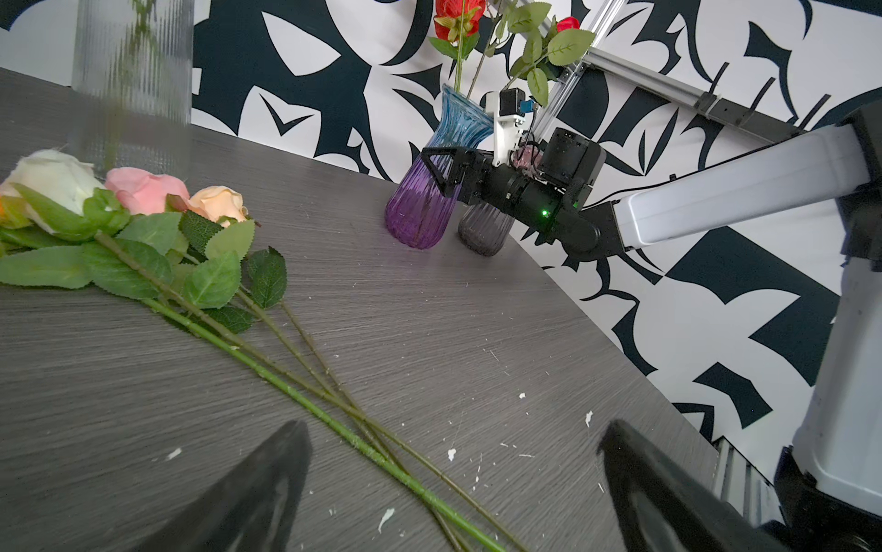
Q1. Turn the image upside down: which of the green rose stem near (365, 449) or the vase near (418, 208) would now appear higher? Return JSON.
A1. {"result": "the green rose stem"}

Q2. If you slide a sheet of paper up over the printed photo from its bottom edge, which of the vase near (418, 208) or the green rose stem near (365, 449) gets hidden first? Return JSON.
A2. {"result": "the green rose stem"}

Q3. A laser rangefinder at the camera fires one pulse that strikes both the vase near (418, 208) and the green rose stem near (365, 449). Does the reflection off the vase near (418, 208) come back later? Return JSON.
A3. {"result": "yes"}

